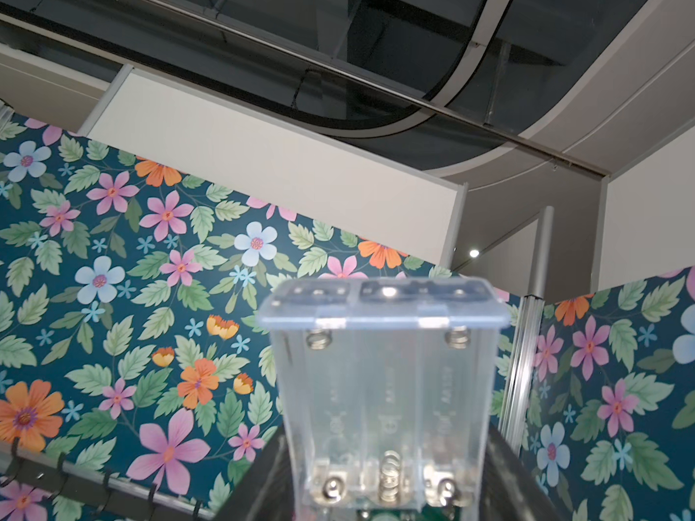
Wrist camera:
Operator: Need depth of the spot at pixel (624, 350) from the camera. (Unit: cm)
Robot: 42.3 centimetres, roughly.
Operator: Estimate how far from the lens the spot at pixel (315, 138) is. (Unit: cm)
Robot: It's roughly 87.7 centimetres from the lens.
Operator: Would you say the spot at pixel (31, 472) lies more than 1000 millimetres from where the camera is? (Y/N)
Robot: N
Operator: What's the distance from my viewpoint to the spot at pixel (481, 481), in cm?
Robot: It's 7.8 centimetres away.
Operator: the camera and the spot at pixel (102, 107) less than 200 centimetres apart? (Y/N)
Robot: Y
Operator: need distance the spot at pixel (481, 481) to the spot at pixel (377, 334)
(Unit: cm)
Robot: About 4.4 centimetres.
